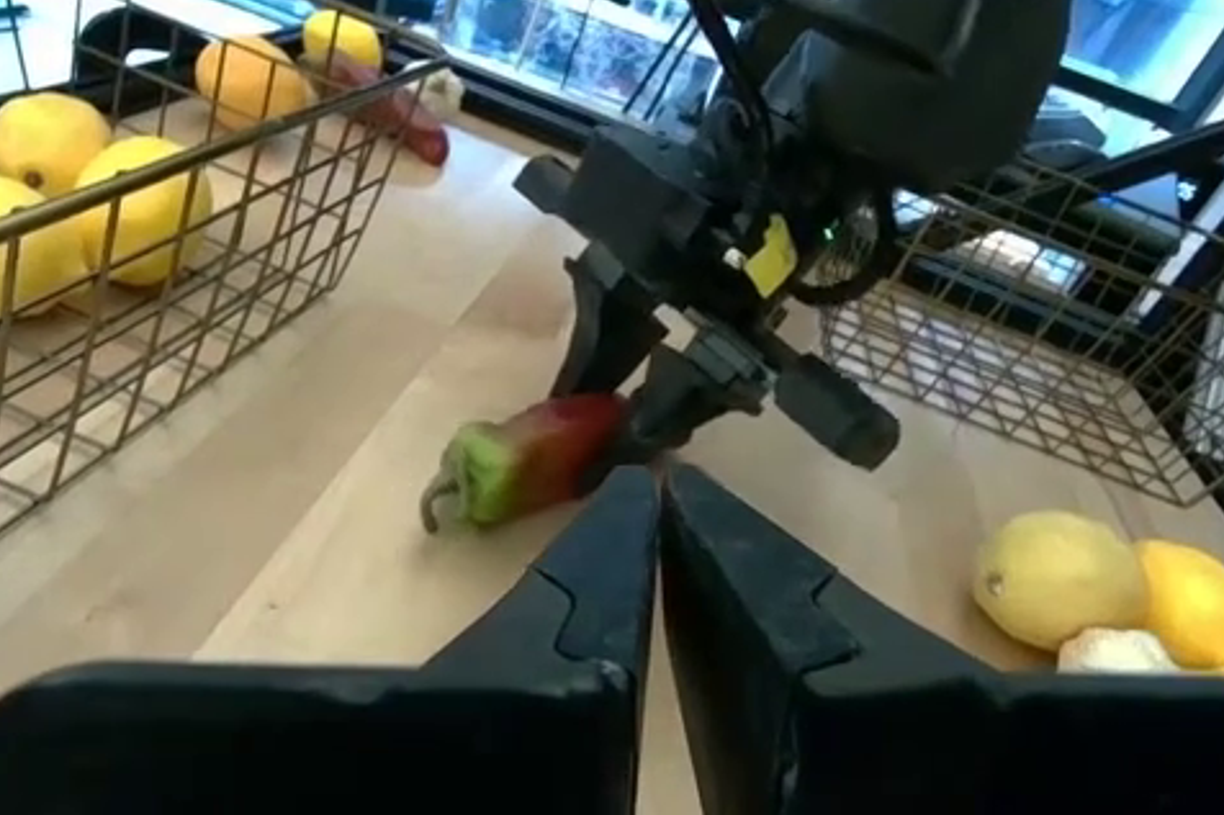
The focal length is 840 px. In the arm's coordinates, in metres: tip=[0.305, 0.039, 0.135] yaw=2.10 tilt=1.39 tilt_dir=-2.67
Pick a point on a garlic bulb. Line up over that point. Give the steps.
Garlic bulb: at (1104, 651)
Where the gripper would land: below the picture
Error right in the picture ≈ 0.229 m
Error up in the picture ≈ 0.121 m
Picture right, in the arm's axes = (cos(yaw), sin(yaw)) = (cos(2.10), sin(2.10)) = (-0.505, 0.863)
Picture up, in the arm's axes = (-sin(yaw), cos(yaw)) = (-0.863, -0.505)
Move = error right × picture right + error up × picture up = 0.229 × (-0.505, 0.863) + 0.121 × (-0.863, -0.505) = (-0.220, 0.137) m
Target = tip + move = (0.305, 0.039) + (-0.220, 0.137) = (0.085, 0.176) m
Distance to move = √((-0.220)² + 0.137²) = 0.259 m
Lined up already (within 0.02 m)? 0.259 ≥ 0.02, so no
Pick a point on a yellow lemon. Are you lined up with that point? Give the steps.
Yellow lemon: at (147, 219)
Where the gripper would land: below the picture
Error right in the picture ≈ -0.159 m
Error up in the picture ≈ 0.235 m
Picture right, in the arm's axes = (cos(yaw), sin(yaw)) = (cos(2.10), sin(2.10)) = (-0.505, 0.863)
Picture up, in the arm's axes = (-sin(yaw), cos(yaw)) = (-0.863, -0.505)
Move = error right × picture right + error up × picture up = -0.159 × (-0.505, 0.863) + 0.235 × (-0.863, -0.505) = (-0.123, -0.256) m
Target = tip + move = (0.305, 0.039) + (-0.123, -0.256) = (0.182, -0.217) m
Distance to move = √((-0.123)² + (-0.256)²) = 0.284 m
Lined up (within 0.02 m)? 0.284 ≥ 0.02, so no
